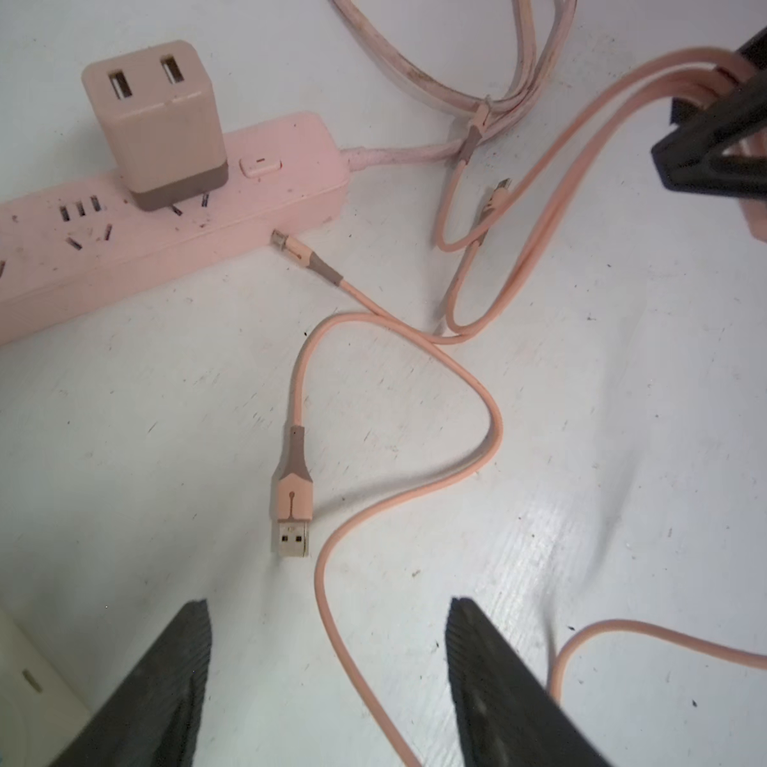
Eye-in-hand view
To push the charger away from the USB plug, which side of the charger does my hand go on, left or right, from the camera's view? right
To crop away whatever lies beyond the strip, on the side opposite the USB plug, which edge of the image would you trim, right or left? left
Which would a vertical shutter slit moving right-to-left across the frame expose last, the charger or the strip? the strip
